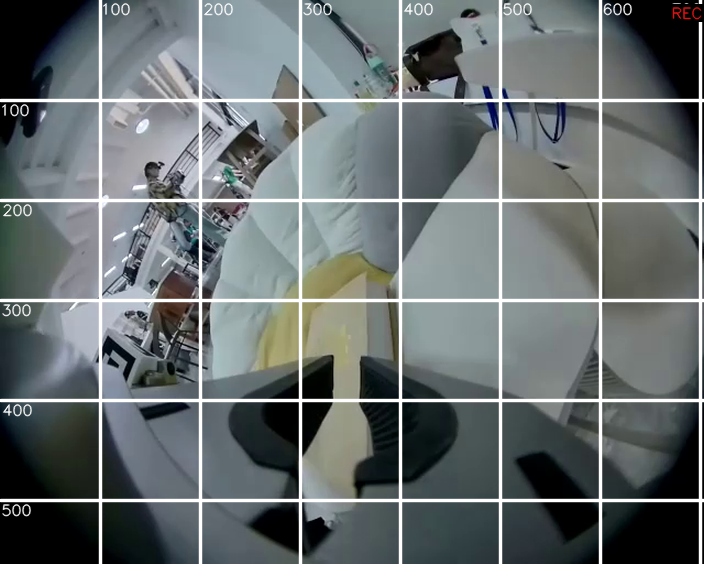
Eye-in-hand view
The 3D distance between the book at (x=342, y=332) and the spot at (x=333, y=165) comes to 347 mm.
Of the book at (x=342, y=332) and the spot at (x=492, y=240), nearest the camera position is the spot at (x=492, y=240).
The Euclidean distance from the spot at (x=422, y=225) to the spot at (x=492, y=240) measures 107 mm.
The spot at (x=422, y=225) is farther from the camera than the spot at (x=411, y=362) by 53 mm.
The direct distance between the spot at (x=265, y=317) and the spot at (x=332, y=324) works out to 367 mm.
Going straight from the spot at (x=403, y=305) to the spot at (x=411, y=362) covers 71 mm.
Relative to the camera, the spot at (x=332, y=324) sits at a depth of 218 mm.
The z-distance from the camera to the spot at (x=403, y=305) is 205 mm.
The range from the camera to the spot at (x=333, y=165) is 333 mm.
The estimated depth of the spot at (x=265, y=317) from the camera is 486 mm.
